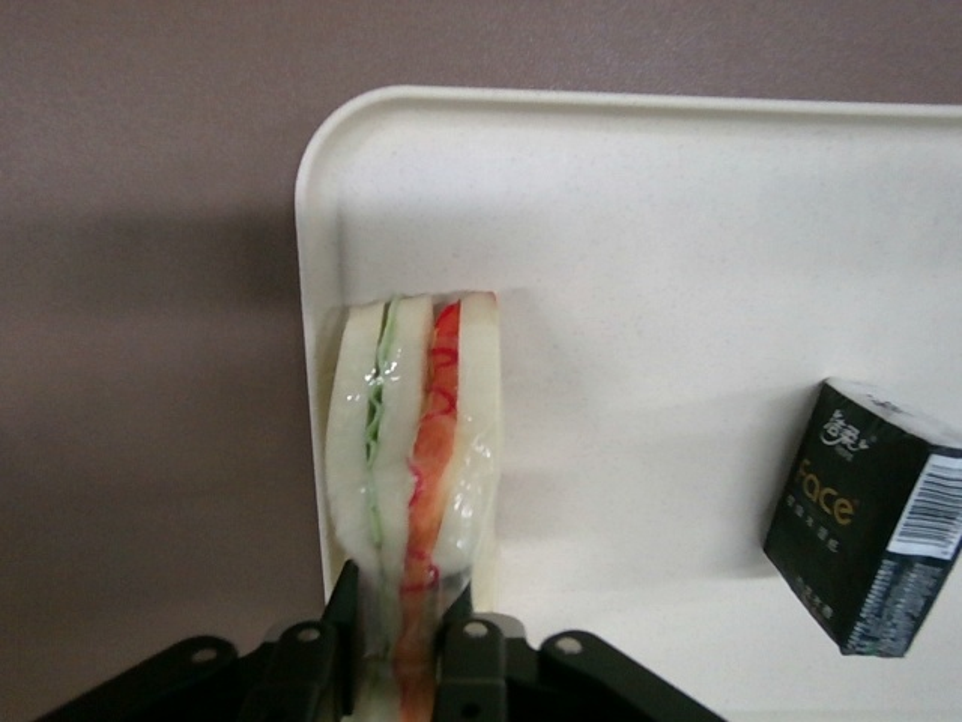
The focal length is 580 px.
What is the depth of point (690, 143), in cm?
18.8
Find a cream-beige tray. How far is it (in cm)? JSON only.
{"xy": [632, 227], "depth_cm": 19.5}
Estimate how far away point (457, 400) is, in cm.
15.2
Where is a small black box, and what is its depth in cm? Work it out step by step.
Location: (860, 519)
Edge pixels: (827, 633), (912, 413)
Span in the image = sqrt((912 - 827)^2 + (633 - 413)^2) = 236 px
Physical span: about 7.5 cm
Depth = focal length * physical span / span in the image = 580 * 7.5 / 236 = 18.4 cm
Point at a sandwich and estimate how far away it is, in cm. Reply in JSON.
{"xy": [415, 438], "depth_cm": 14.5}
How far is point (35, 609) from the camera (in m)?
0.23
